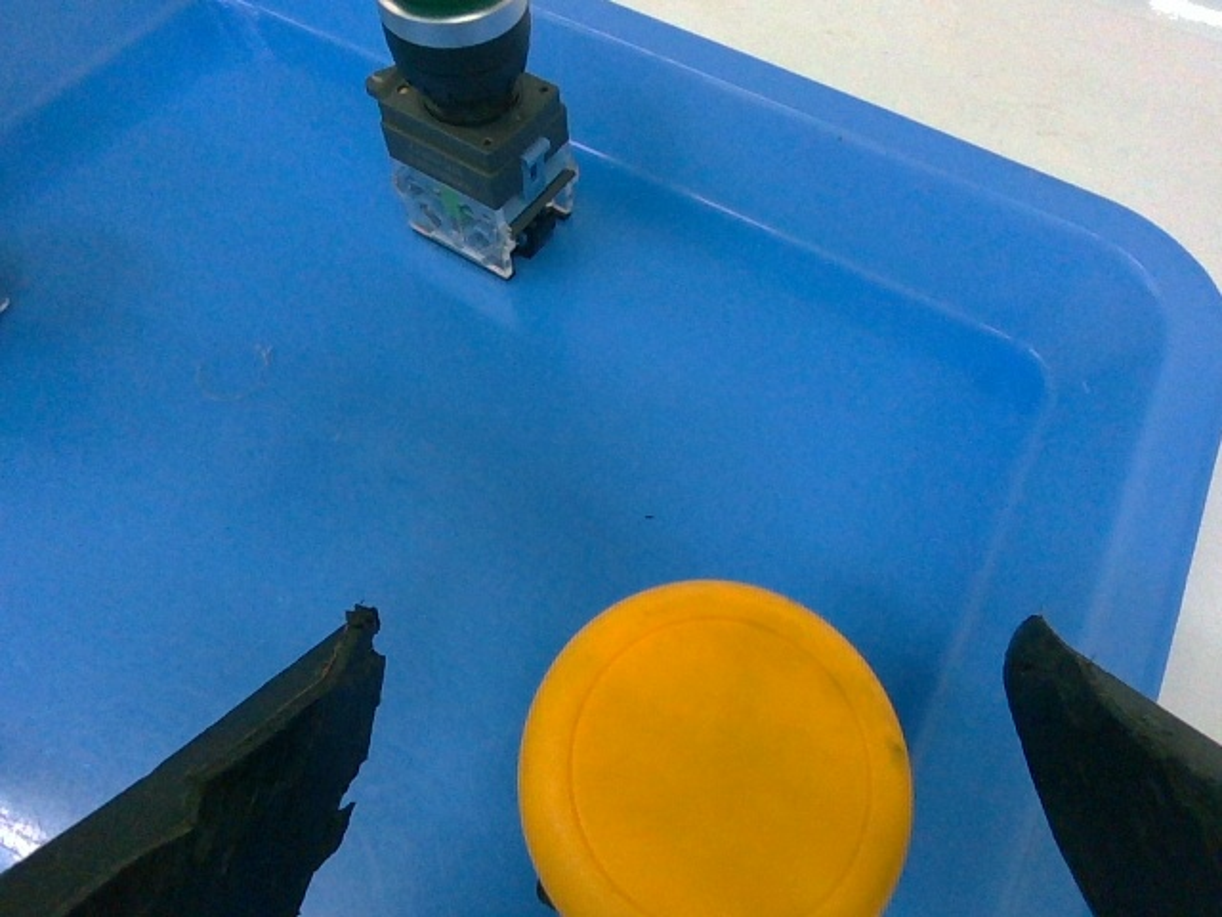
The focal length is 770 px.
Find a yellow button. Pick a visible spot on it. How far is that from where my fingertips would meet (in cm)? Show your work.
Where the fingertips would meet: at (688, 653), depth ≈ 10.1 cm
Yellow button: at (713, 747), depth ≈ 7.5 cm
Forward = object depth - fingertip depth = 7.5 - 10.1 = -2.6 cm
Right of the fingertips ≈ 0.0 cm
Down from the fingertips ≈ 0.3 cm
Straight-line distance = sqrt(forward^2 + right^2 + down^2) = sqrt((-2.6)^2 + 0.0^2 + 0.3^2) = 2.6 cm
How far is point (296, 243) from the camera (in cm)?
19.9
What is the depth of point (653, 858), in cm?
7.1
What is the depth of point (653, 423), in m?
0.177
